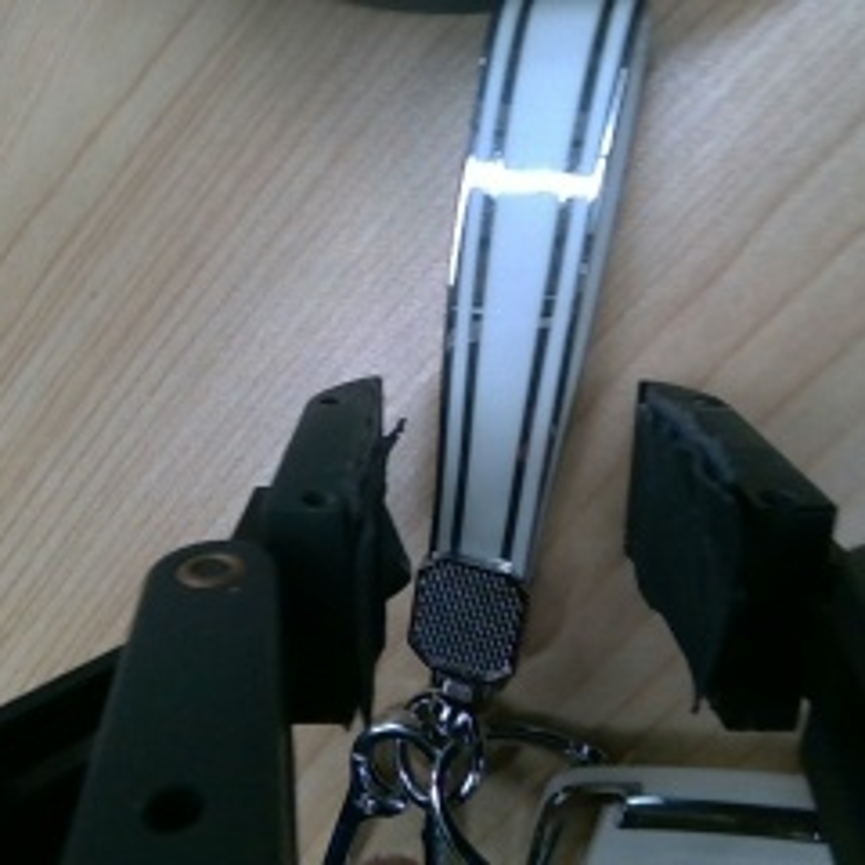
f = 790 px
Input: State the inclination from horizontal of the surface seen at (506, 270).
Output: 14 degrees
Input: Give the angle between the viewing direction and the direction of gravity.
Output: 18 degrees
